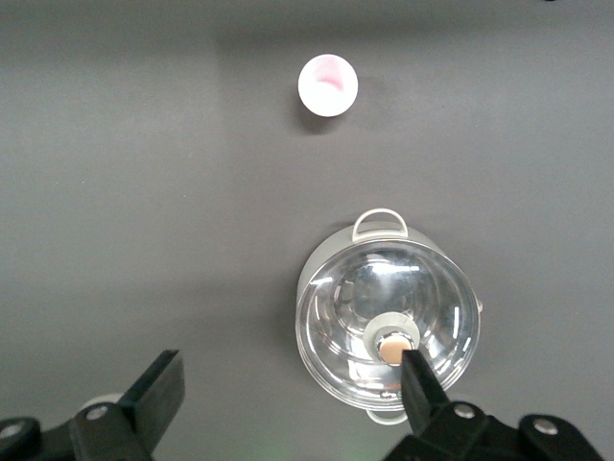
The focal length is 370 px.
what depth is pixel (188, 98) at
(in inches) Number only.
22.1
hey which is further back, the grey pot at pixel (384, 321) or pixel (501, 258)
pixel (501, 258)
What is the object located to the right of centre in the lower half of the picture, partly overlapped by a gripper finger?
It is a cooking pot with a transparent lid.
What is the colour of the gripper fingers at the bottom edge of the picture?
The gripper fingers are black.
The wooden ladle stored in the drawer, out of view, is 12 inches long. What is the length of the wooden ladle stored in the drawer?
12 inches.
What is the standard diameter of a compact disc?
A standard compact disc is 120 millimetres in diameter.
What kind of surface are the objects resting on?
The objects are resting on a plain, smooth grey surface.
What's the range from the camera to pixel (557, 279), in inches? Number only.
23.8
